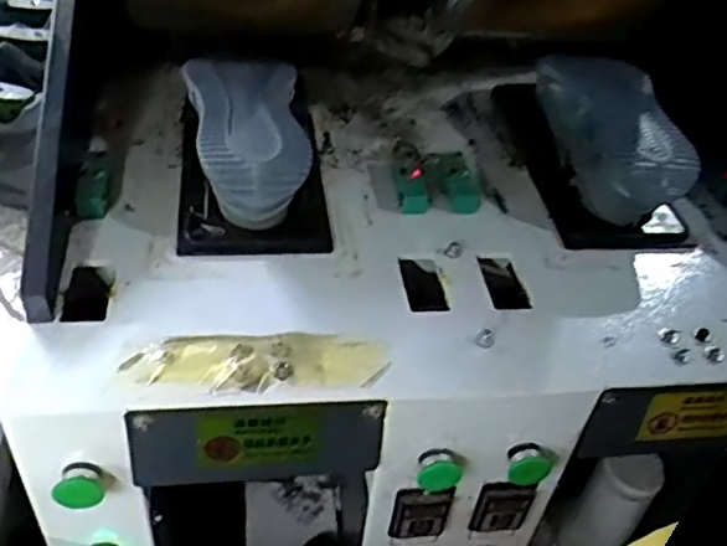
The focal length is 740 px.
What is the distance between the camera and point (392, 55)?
1.04 m

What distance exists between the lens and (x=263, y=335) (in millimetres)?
646

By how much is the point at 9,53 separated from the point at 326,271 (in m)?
0.63

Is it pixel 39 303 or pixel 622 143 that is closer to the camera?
pixel 39 303

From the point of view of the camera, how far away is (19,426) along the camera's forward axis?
1.867ft

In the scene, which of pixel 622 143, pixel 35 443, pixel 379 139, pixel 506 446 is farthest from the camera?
pixel 379 139

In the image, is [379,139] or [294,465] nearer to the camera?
[294,465]

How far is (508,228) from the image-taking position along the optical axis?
0.78m

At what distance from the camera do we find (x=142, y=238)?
0.71 m

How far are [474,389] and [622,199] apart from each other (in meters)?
0.27

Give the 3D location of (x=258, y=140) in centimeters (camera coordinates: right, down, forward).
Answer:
(-9.9, -12.5, 70.2)

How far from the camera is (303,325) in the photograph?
2.149 feet

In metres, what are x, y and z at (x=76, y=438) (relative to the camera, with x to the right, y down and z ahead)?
(-0.227, 0.131, 0.588)

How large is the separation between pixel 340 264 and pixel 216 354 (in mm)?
161

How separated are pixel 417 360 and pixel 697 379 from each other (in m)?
0.25

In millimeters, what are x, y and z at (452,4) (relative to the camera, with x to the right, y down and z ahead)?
(115, -347, 961)

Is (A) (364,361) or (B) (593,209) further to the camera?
(B) (593,209)

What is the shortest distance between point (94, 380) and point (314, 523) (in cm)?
45.9

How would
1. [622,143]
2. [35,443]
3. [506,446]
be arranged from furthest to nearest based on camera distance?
[622,143] → [506,446] → [35,443]

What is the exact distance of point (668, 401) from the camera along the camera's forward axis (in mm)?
657

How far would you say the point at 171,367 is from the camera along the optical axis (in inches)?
23.71

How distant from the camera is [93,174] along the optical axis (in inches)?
29.60

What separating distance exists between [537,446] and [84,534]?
42.4 centimetres
